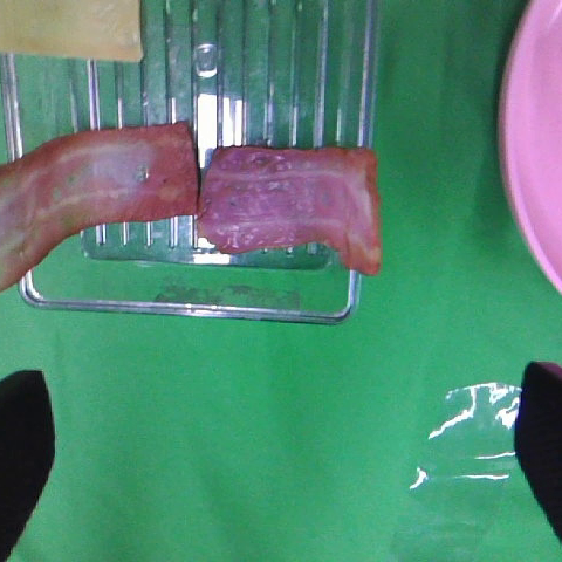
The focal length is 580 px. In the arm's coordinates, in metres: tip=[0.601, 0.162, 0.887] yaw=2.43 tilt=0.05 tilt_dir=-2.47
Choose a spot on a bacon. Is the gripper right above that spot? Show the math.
Bacon: pixel (1, 221)
Spot straight below the gripper: (276, 223)
Gap right in the image: about -0.098 m
Gap up in the image: about 0.012 m
Image right, in the arm's axes = (cos(yaw), sin(yaw)) = (cos(2.43), sin(2.43)) = (-0.757, 0.653)
Image up, in the arm's axes = (-sin(yaw), cos(yaw)) = (-0.653, -0.757)
Move = gap right * image right + gap up * image up = -0.098 * (-0.757, 0.653) + 0.012 * (-0.653, -0.757) = (0.066, -0.073) m
Goal = tip + move = (0.601, 0.162) + (0.066, -0.073) = (0.667, 0.089) m
Length of the move = sqrt(0.066^2 + (-0.073)^2) = 0.098 m
Lined up (within 0.02 m)? 0.098 >= 0.02, so no
